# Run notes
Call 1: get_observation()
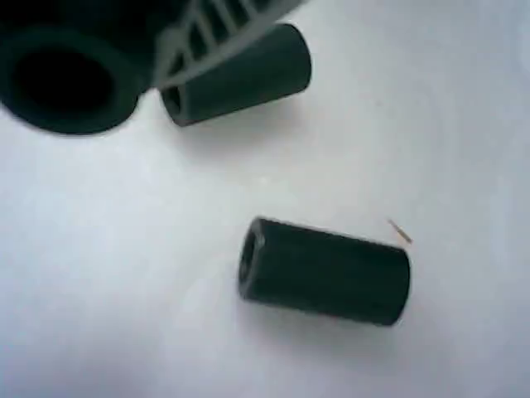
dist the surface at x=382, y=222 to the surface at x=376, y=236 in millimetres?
9
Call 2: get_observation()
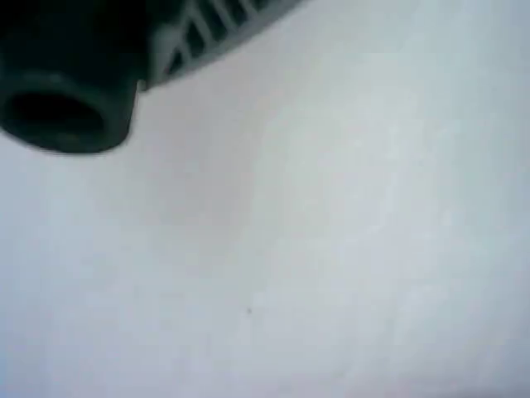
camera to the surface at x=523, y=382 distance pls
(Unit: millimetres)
204
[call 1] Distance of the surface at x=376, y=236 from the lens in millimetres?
213
